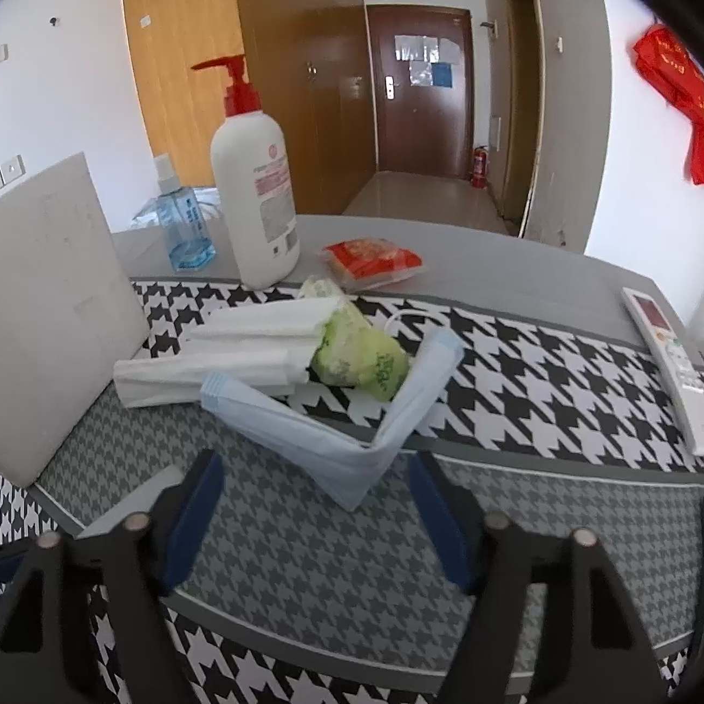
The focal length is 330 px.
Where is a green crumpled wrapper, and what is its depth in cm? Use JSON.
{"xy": [358, 358], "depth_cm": 17.0}
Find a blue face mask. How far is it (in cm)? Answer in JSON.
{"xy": [315, 428], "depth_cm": 12.3}
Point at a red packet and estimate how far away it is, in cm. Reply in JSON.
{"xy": [372, 260], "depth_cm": 24.6}
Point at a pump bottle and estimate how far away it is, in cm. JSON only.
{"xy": [255, 201], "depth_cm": 22.1}
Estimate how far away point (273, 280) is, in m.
0.27
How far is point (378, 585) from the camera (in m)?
0.12
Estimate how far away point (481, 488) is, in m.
0.14
